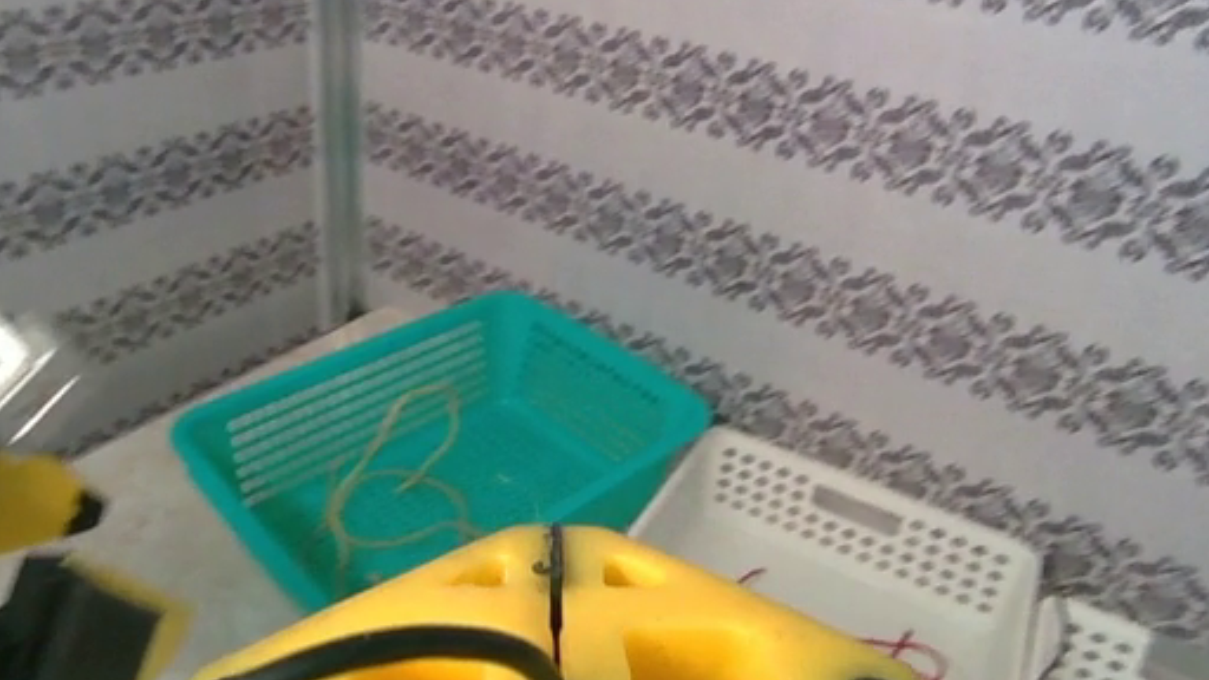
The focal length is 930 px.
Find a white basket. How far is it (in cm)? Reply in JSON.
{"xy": [848, 551], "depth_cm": 72.3}
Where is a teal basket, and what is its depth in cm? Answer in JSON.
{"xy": [570, 426], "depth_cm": 85.1}
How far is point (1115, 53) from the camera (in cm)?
55.7
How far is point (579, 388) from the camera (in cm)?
84.1
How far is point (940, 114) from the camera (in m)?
0.631
